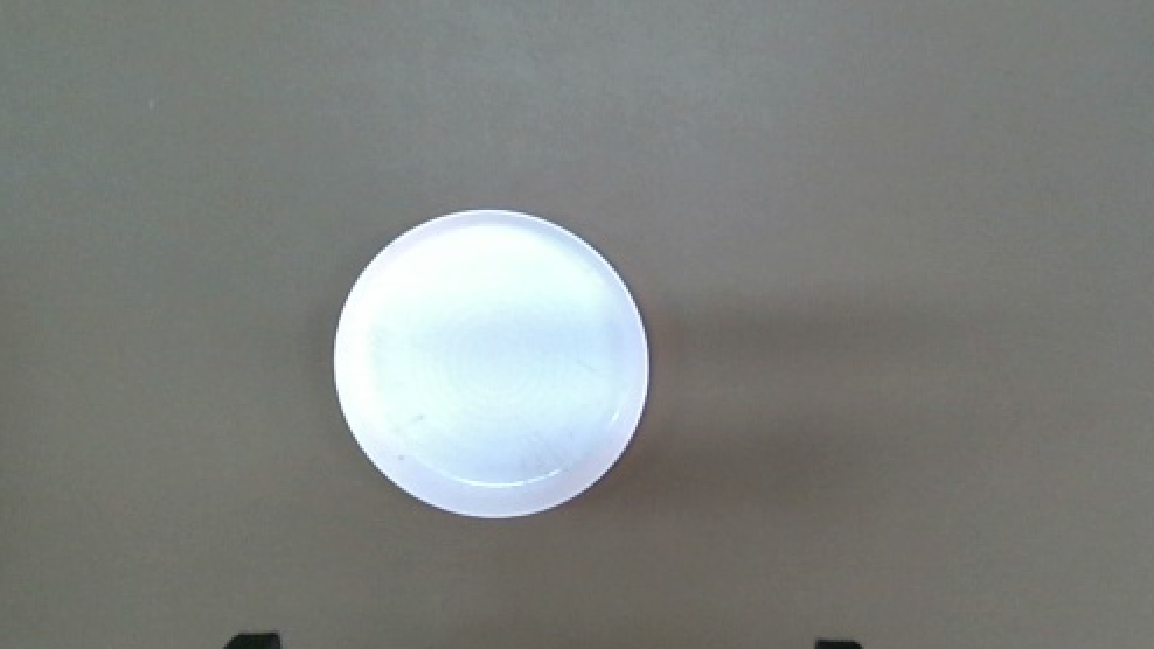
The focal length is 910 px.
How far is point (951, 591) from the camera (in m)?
0.57
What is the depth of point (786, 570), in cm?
57.1
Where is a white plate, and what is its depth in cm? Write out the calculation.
Pixel: (494, 363)
Edge pixels: (381, 253), (601, 473)
Span in pixels = sqrt((601 - 381)**2 + (473 - 253)**2) = 311 px
Physical span ~ 18.3 cm
Depth = focal length * physical span / span in pixels = 910 * 18.3 / 311 = 53.5 cm
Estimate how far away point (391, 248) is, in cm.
51.8
